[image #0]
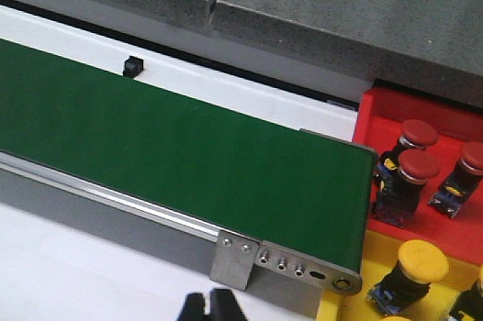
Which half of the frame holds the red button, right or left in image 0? right
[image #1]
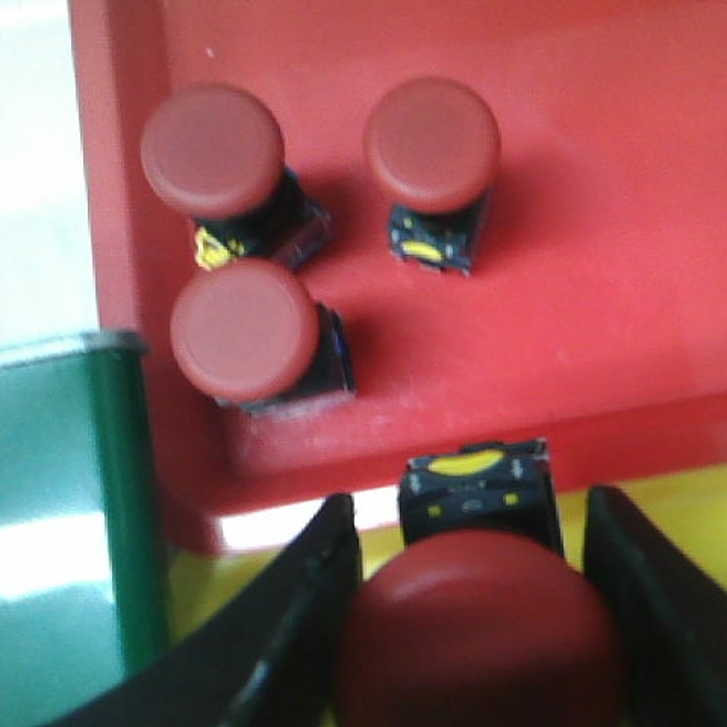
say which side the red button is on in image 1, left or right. left
